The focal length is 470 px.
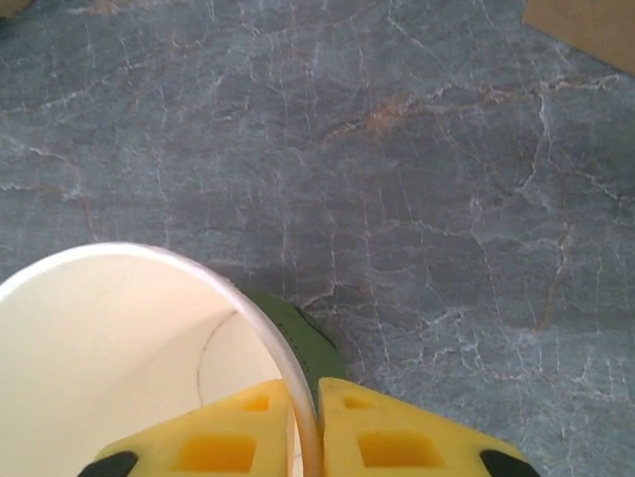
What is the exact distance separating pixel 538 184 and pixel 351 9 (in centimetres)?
11.0

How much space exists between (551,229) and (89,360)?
160mm

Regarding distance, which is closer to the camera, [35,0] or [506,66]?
[506,66]

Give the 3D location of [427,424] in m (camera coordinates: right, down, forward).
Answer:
(0.017, 0.028, 0.072)

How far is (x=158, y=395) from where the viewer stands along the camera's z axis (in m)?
0.149

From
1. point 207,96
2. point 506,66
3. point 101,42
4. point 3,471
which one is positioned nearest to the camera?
point 3,471

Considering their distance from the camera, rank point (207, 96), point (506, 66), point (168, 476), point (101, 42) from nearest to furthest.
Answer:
point (168, 476) → point (506, 66) → point (207, 96) → point (101, 42)

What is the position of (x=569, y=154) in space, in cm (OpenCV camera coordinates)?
(9.5, -3.2, 17.7)

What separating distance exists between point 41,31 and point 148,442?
267 millimetres

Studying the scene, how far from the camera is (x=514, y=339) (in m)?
0.175

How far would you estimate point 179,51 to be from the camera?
0.226 metres

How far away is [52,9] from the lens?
25.1 centimetres

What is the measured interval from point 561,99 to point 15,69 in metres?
0.275

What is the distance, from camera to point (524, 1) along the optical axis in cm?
18.8

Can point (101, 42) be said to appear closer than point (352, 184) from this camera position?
No

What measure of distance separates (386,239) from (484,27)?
96mm

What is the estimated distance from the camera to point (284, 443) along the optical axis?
0.068m

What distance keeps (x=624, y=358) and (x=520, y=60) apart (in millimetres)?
117

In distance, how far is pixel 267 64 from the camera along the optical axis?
21.3cm

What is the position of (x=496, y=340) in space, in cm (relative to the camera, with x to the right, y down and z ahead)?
(6.6, 3.7, 17.6)

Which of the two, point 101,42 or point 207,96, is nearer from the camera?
point 207,96

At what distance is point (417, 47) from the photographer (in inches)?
7.73

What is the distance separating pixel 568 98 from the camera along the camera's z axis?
0.588ft
